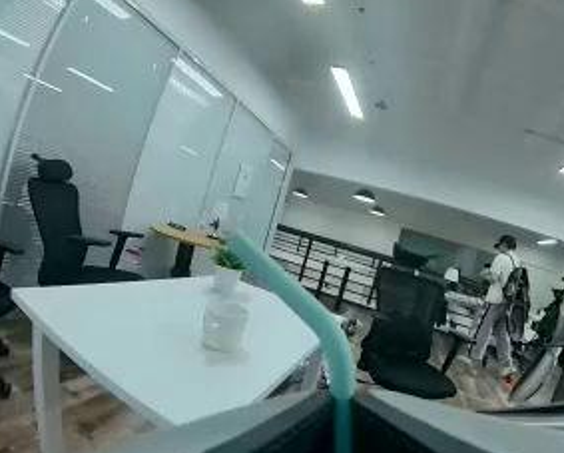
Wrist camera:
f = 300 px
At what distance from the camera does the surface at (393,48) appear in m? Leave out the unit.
3.29
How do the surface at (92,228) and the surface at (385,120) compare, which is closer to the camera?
surface at (92,228)
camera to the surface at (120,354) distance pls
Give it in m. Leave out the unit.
0.50
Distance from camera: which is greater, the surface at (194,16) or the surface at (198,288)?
surface at (194,16)
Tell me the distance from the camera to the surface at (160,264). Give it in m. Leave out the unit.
3.15
